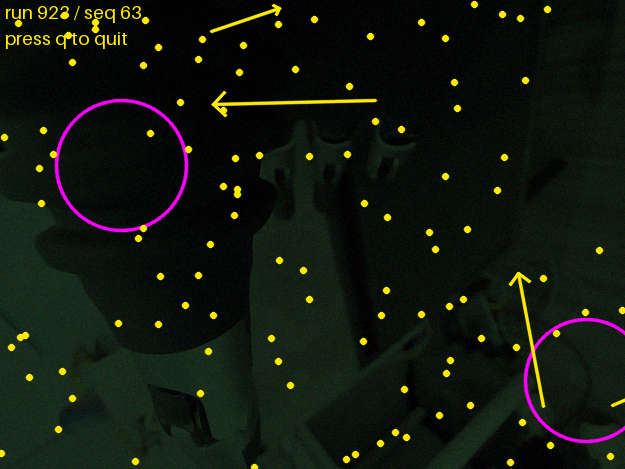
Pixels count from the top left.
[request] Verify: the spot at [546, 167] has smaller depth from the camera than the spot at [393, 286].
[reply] nope
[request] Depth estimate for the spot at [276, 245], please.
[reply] The z-distance from the camera to the spot at [276, 245] is 0.251 meters.
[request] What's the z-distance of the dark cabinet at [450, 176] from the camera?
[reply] The dark cabinet at [450, 176] is at a depth of 0.362 meters.
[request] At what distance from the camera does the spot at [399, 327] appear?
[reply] Along the camera's viewing axis, the spot at [399, 327] is 0.402 meters out.
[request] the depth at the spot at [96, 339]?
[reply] The depth of the spot at [96, 339] is 0.644 meters.
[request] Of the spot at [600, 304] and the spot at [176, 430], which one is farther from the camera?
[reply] Comparing the spot at [600, 304] and the spot at [176, 430], the more distant object is the spot at [600, 304].
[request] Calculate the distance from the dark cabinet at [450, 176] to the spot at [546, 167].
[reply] The actual distance between the dark cabinet at [450, 176] and the spot at [546, 167] is close to 0.418 meters.
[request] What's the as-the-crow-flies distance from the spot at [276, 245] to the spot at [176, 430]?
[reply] The segment joining the spot at [276, 245] and the spot at [176, 430] has a length of 0.190 meters.
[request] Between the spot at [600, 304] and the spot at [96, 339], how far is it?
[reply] Measured point to point, the spot at [96, 339] and the spot at [600, 304] are 1.132 meters apart.
